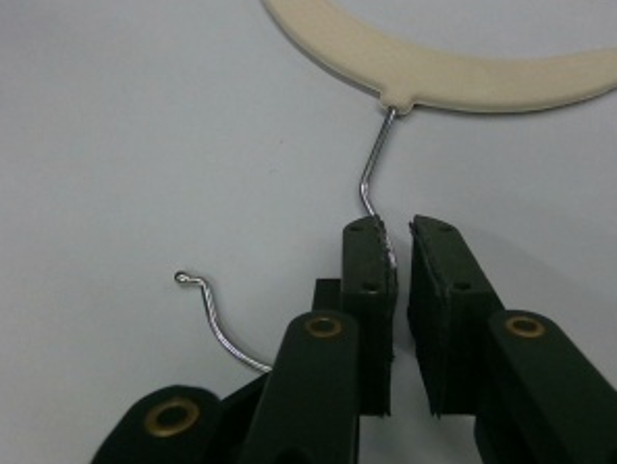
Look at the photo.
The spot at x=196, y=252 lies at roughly 11.7 cm from the camera.
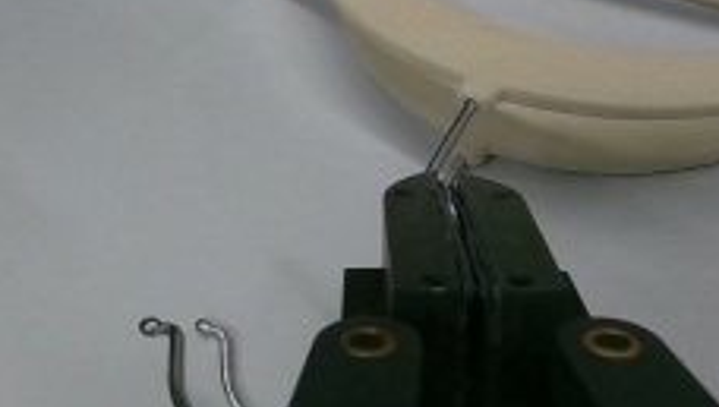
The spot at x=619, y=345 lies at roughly 7.0 cm from the camera.
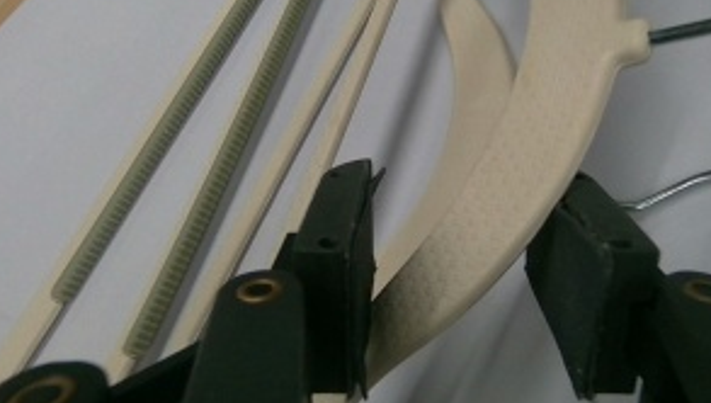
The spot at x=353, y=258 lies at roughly 7.8 cm from the camera.
